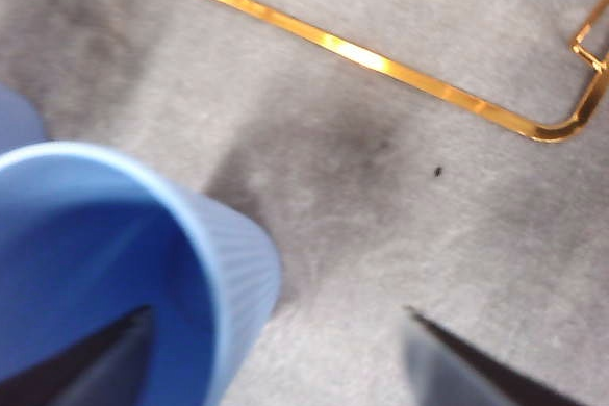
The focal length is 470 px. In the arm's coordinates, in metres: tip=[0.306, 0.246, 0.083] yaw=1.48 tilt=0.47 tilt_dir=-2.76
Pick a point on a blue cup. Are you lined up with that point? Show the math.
Blue cup: at (69, 237)
Where the gripper would land: (283, 316)
Gap right in the picture ≈ -0.066 m
Gap up in the picture ≈ 0.022 m
Picture right, in the arm's axes = (cos(yaw), sin(yaw)) = (cos(1.48), sin(1.48)) = (0.091, 0.996)
Picture up, in the arm's axes = (-sin(yaw), cos(yaw)) = (-0.996, 0.091)
Move = gap right × picture right + gap up × picture up = -0.066 × (0.091, 0.996) + 0.022 × (-0.996, 0.091) = (-0.028, -0.064) m
Goal = tip + move = (0.306, 0.246) + (-0.028, -0.064) = (0.278, 0.182) m
Distance to move = √((-0.028)² + (-0.064)²) = 0.070 m
Lined up (within 0.02 m)? 0.070 ≥ 0.02, so no
